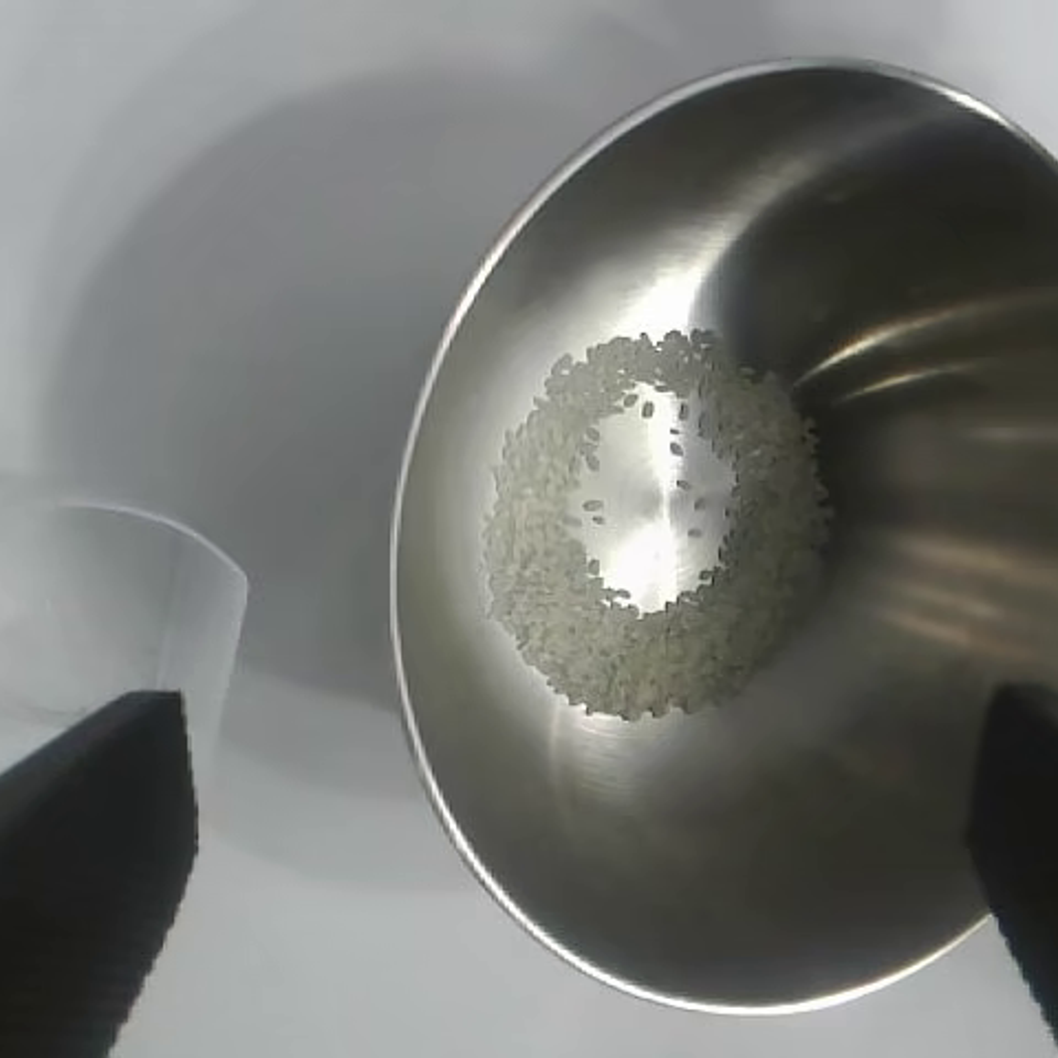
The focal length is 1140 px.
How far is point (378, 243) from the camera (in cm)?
31.2
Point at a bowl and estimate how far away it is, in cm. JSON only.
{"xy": [803, 880], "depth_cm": 30.7}
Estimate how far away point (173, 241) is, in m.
0.292
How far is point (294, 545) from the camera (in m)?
0.311
